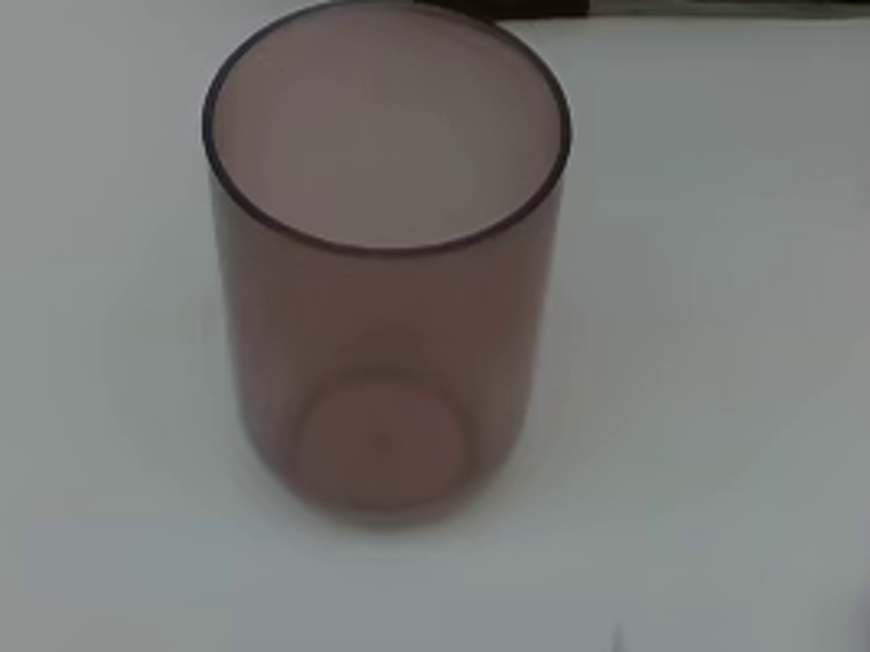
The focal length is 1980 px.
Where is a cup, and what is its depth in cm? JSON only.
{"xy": [386, 265], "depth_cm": 36.0}
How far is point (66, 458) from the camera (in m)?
0.453
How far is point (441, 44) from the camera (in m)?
0.400
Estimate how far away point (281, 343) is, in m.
0.390
